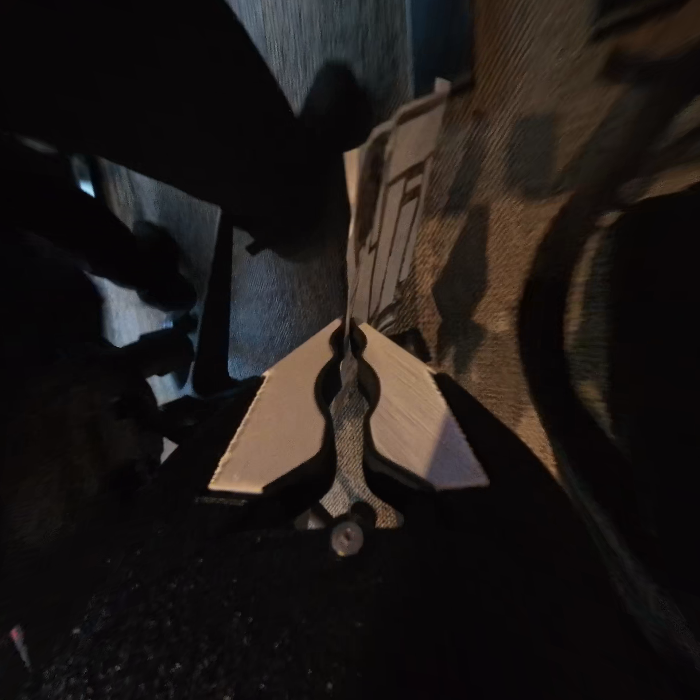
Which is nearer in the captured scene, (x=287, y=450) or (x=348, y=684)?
(x=348, y=684)

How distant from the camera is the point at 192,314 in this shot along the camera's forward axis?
0.71 metres

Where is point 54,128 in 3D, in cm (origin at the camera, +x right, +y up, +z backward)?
(-20.7, 15.5, -20.6)

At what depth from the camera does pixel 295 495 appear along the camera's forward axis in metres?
0.07

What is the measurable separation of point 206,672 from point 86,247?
73.6 centimetres

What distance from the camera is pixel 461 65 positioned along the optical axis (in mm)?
372

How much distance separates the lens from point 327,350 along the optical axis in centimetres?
10.9

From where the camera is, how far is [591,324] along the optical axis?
0.557 feet

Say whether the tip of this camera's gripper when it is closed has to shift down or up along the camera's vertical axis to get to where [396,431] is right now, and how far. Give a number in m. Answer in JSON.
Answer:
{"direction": "down", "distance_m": 0.035}

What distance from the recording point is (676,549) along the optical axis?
12.2 centimetres

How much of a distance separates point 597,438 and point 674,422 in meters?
0.04

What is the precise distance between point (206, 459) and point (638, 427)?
18.5cm

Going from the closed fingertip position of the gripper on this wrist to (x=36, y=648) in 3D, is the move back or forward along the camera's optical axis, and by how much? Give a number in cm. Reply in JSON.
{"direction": "forward", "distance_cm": 15.2}

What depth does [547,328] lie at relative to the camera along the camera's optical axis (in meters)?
0.18

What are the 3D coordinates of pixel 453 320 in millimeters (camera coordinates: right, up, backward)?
(162, 46, -459)

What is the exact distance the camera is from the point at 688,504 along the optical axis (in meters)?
0.12

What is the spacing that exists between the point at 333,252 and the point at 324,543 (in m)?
0.54

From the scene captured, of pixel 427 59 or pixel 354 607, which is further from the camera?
pixel 427 59

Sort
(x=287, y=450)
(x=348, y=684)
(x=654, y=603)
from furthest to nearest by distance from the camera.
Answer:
(x=654, y=603) > (x=287, y=450) > (x=348, y=684)

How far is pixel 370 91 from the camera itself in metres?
0.44

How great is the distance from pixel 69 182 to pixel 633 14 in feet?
2.64

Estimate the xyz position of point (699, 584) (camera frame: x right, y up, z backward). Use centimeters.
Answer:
(13.6, -9.1, -11.4)

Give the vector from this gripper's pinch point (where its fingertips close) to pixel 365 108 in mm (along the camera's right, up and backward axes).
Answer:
(24, 358, -299)

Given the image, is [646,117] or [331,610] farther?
[646,117]

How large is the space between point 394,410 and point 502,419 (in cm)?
43.5

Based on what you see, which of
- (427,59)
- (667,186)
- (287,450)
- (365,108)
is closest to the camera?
(287,450)

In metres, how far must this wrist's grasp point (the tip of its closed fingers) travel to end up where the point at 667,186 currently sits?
0.37
